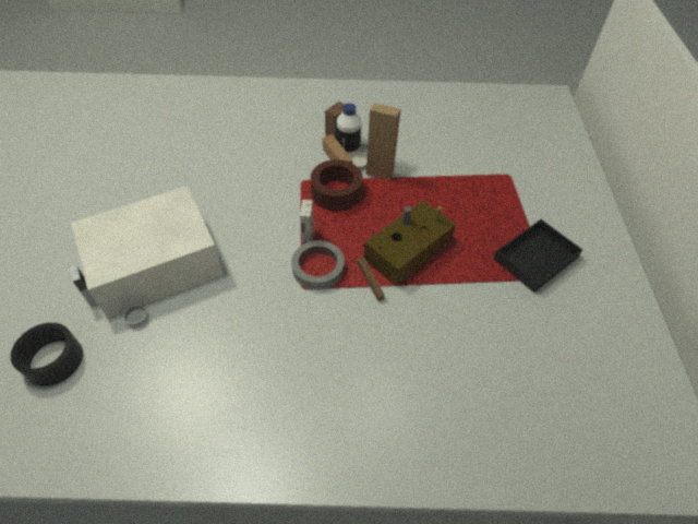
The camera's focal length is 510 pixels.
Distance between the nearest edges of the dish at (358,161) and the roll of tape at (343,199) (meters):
0.03
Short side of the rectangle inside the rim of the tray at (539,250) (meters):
0.10
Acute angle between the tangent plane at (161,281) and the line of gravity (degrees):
0
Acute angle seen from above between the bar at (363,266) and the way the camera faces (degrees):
24
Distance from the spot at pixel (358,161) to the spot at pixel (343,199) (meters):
0.17
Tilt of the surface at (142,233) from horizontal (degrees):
0
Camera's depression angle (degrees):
52
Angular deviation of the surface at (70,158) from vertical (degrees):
90
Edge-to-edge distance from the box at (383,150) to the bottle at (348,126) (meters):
0.06
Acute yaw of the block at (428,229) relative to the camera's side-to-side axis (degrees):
43
